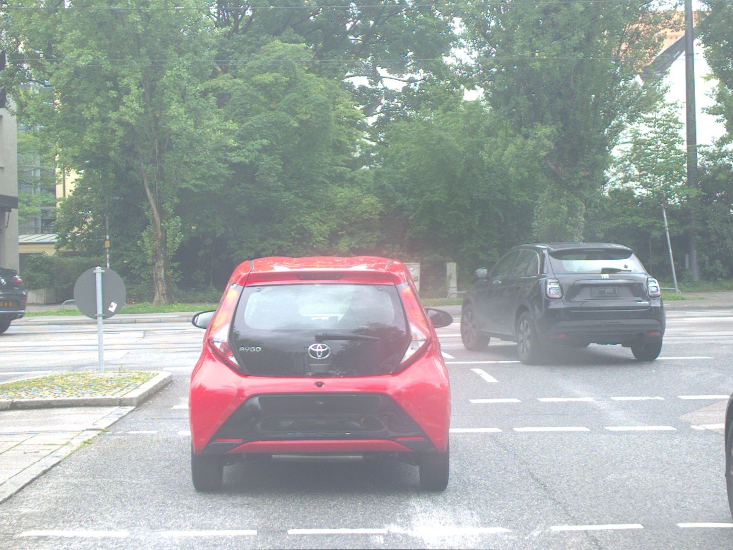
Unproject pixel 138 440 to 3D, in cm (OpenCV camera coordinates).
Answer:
(-180, 130, 1244)

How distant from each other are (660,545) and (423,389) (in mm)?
1822

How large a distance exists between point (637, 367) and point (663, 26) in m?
24.8

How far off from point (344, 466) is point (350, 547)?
1.26 meters

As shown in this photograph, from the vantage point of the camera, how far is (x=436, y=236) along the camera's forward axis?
51227 mm

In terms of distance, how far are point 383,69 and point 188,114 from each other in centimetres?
2672

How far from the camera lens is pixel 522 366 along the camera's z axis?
771 inches

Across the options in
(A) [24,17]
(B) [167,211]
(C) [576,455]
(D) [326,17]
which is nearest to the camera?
(C) [576,455]

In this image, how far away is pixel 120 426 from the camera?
13510 mm

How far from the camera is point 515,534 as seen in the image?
848cm

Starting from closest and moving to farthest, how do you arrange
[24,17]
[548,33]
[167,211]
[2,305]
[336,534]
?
[336,534], [2,305], [548,33], [167,211], [24,17]

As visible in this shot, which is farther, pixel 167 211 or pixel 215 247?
pixel 215 247

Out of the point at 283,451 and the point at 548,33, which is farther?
the point at 548,33

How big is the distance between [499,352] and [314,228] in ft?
91.4

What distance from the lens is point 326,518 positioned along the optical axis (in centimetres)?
906

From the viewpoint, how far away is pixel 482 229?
49803mm

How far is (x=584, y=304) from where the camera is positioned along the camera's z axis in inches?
744

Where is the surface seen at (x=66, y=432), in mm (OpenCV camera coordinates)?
(-2469, 1290, 12907)

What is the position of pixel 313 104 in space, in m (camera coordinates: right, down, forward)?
(-1.69, -5.43, 50.34)

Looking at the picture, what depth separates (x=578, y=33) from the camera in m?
41.3

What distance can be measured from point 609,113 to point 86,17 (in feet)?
48.2

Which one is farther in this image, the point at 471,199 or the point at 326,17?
the point at 326,17

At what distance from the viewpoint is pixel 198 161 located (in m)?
49.4
